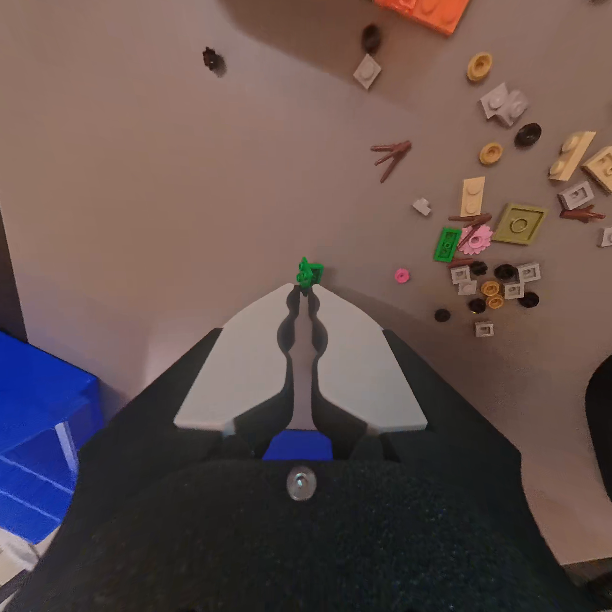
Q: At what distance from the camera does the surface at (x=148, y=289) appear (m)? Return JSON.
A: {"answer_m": 0.20}
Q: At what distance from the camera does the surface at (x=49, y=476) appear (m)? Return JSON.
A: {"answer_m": 0.34}
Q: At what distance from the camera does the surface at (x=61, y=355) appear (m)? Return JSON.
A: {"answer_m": 0.28}
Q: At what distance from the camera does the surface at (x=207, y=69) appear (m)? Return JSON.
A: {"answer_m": 0.12}
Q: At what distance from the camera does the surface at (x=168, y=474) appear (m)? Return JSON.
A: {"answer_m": 0.05}
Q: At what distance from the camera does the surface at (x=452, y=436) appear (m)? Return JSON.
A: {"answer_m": 0.06}
